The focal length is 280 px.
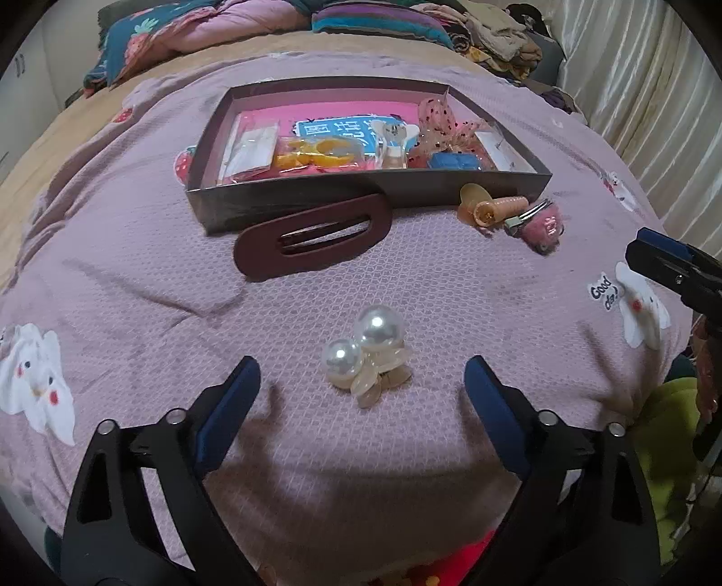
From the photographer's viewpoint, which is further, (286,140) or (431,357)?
(286,140)

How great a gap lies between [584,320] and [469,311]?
110mm

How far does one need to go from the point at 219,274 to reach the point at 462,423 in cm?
16.3

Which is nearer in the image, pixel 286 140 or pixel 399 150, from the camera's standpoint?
pixel 399 150

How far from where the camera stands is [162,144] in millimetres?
222

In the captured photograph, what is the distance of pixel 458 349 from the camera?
146 millimetres

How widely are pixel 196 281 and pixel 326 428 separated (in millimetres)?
116

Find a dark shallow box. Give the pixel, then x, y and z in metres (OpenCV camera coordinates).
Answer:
(428, 189), at (0.049, -0.070, 0.186)

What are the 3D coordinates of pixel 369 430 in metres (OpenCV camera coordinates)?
(0.004, 0.069, 0.121)

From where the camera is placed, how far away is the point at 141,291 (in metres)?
0.140

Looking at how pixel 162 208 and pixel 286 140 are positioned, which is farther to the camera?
pixel 286 140

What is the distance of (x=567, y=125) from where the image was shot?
41.5 centimetres

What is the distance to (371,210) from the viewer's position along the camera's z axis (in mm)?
171

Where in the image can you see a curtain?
[654,90]

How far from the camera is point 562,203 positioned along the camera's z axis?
9.36 inches

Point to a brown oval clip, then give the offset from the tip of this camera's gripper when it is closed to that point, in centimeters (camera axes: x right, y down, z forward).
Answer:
[253, 253], offset (-6.0, -5.4, 1.7)

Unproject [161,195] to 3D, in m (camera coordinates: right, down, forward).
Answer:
(-0.174, -0.080, 0.189)

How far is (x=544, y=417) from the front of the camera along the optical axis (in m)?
0.064

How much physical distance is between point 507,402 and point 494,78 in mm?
829

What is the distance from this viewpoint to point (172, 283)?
0.148 metres
